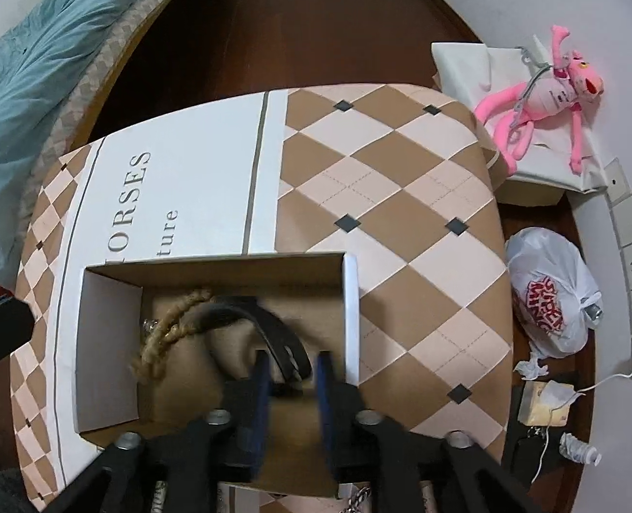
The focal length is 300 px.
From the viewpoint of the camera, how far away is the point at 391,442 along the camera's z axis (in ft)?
0.21

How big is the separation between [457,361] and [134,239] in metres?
0.28

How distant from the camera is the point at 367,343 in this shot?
19.0 centimetres

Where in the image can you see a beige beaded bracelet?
(172,328)

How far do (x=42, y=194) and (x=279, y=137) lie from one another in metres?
0.37

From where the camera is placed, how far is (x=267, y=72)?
0.90 meters

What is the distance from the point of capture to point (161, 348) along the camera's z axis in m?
0.20

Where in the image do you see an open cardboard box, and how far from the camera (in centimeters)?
(353,313), 12.8 centimeters

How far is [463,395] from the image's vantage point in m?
0.17

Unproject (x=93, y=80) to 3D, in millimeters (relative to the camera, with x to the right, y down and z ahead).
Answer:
(-457, -396, 420)

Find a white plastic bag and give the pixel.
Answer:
[551, 289]

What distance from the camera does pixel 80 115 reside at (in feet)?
1.32

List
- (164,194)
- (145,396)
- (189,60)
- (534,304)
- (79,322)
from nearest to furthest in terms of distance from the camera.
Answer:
(79,322) → (145,396) → (164,194) → (534,304) → (189,60)

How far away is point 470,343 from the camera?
18.0 centimetres

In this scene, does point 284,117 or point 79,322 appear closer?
point 79,322

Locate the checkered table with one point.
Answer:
(415, 227)

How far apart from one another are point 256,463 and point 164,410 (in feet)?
0.58

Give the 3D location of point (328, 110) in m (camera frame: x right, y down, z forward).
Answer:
(0.013, -0.134, 0.250)

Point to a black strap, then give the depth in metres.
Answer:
(275, 328), 0.159 metres

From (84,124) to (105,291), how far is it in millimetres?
522

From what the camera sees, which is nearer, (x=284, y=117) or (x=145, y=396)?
(x=145, y=396)

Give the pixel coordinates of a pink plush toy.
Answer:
(546,96)

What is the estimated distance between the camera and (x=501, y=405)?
0.535 feet
